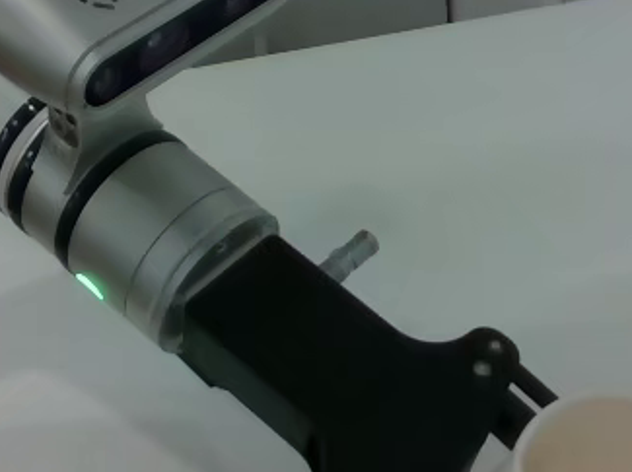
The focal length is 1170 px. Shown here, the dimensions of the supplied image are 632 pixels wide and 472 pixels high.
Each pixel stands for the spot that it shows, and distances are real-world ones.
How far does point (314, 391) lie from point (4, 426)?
21.4 centimetres

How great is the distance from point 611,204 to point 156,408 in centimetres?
24.9

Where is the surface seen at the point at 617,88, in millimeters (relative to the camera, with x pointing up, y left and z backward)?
(86, -176, -685)

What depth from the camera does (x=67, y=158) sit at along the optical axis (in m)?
0.35

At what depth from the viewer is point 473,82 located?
70.8 centimetres

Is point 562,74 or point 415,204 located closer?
point 415,204

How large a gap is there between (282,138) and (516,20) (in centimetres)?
20.2

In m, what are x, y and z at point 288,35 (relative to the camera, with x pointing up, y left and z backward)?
(0.364, 0.049, -2.131)

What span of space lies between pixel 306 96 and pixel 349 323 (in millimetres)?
395

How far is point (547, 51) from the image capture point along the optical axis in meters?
0.73

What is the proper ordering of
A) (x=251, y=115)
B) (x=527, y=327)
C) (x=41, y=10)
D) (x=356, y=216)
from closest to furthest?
1. (x=41, y=10)
2. (x=527, y=327)
3. (x=356, y=216)
4. (x=251, y=115)

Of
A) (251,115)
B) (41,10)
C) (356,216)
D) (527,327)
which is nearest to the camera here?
(41,10)

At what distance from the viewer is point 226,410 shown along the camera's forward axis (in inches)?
18.97

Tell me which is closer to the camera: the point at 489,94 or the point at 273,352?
the point at 273,352

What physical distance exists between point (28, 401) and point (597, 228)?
0.28 meters

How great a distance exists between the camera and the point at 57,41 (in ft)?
0.98

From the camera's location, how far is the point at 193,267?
339 millimetres

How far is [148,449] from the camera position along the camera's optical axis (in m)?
0.47

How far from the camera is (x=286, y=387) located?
31.9 centimetres

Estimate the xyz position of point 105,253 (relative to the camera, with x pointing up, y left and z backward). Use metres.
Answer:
(-0.005, 0.062, -0.347)

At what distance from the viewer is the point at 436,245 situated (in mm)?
568

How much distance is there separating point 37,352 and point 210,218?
209 millimetres

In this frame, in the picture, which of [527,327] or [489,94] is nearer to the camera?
[527,327]
